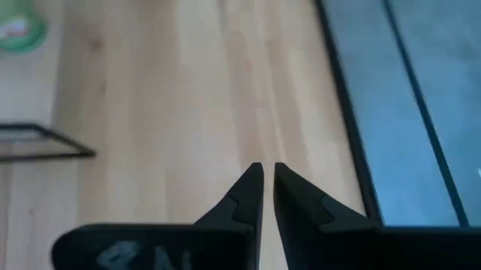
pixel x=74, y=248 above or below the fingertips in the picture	below
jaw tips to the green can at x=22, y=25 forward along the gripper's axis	20.7 centimetres
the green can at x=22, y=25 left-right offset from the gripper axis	left by 25.9 centimetres
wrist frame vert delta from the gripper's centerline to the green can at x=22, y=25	up by 7.6 centimetres
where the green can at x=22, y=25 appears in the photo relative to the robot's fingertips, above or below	above
